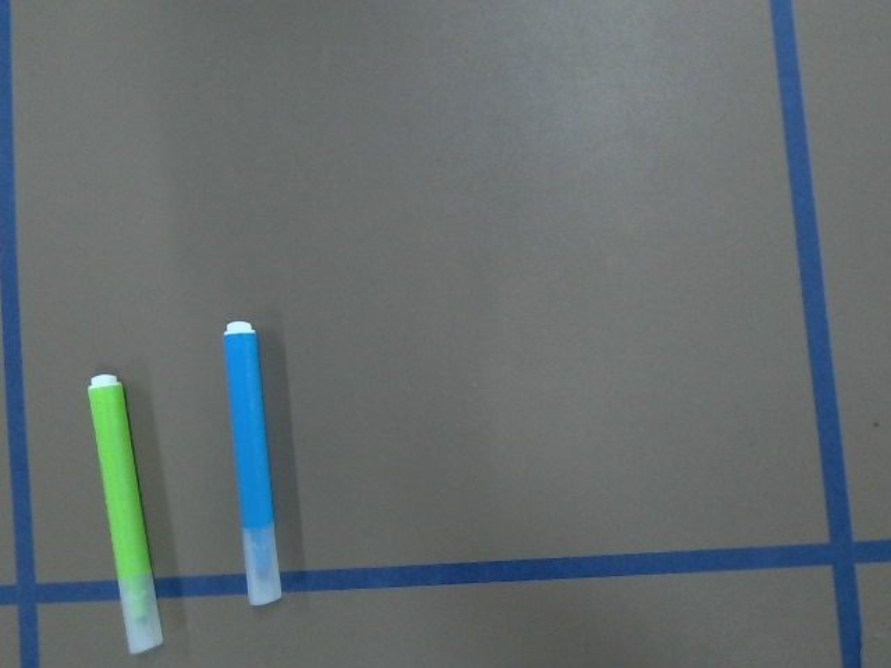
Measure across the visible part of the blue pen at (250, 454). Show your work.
Real span ≈ 13.3 cm
Opposite edges: (238, 321), (265, 602)
Span in the image = √((265 − 238)² + (602 − 321)²) = 282 px
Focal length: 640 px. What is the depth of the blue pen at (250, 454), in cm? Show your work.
Depth = focal length × real span ÷ span in the image = 640 × 13.3 ÷ 282 = 30.2 cm
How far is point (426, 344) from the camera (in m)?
0.31
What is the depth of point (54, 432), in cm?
32.7
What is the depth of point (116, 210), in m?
0.33
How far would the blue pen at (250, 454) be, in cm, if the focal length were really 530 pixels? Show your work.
Depth = focal length × real span ÷ span in the image = 530 × 13.3 ÷ 282 = 25.0 cm
